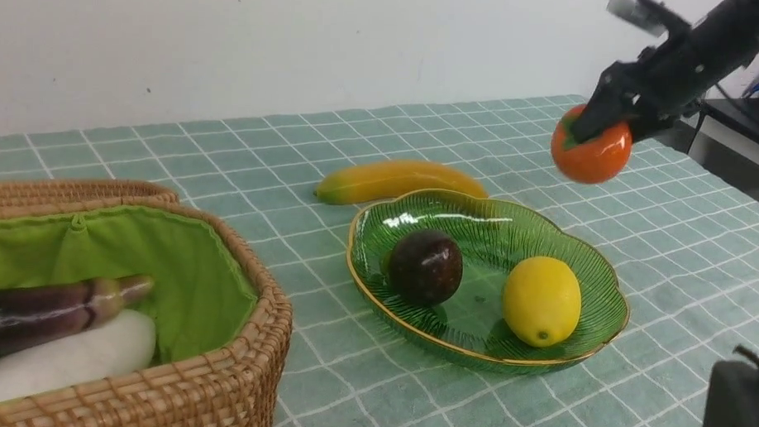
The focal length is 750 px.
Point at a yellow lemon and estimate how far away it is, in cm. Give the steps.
Position in the image: (541, 288)
Edge pixels: (541, 256), (541, 347)
Span in the image = 347 - 256 = 91 px
Actual span ~ 7.4 cm
Distance from the camera = focal length * actual span / span in the image = 750 * 7.4 / 91 = 61.0 cm
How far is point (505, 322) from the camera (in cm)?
61.3
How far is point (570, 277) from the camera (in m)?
0.613
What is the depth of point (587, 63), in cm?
119.1
